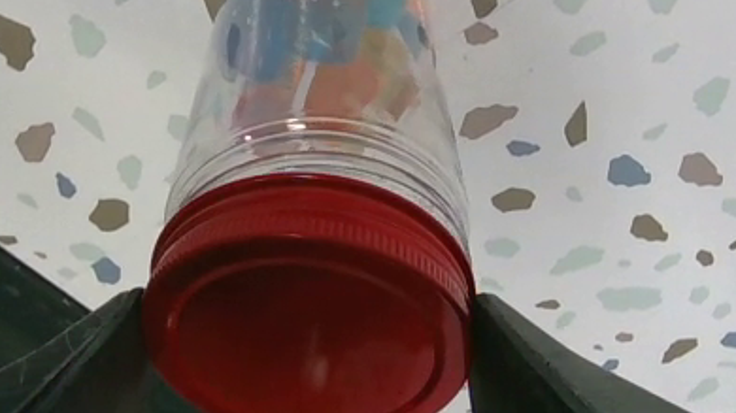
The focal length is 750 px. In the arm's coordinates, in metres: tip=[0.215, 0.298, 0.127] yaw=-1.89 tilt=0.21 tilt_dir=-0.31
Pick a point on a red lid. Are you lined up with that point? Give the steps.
Red lid: pixel (310, 298)
Going straight down, the gripper lands at: (308, 306)
Error right in the image ≈ 0.001 m
Error up in the image ≈ 0.004 m
Image right, in the arm's axes = (cos(yaw), sin(yaw)) = (cos(-1.89), sin(-1.89)) = (-0.314, -0.949)
Image up, in the arm's axes = (-sin(yaw), cos(yaw)) = (0.949, -0.314)
Move = error right * image right + error up * image up = 0.001 * (-0.314, -0.949) + 0.004 * (0.949, -0.314) = (0.003, -0.002) m
New position = tip + move = (0.215, 0.298) + (0.003, -0.002) = (0.218, 0.296) m
Distance to move = sqrt(0.003^2 + (-0.002)^2) = 0.004 m
Lined up (within 0.02 m)? 0.004 < 0.02, so yes
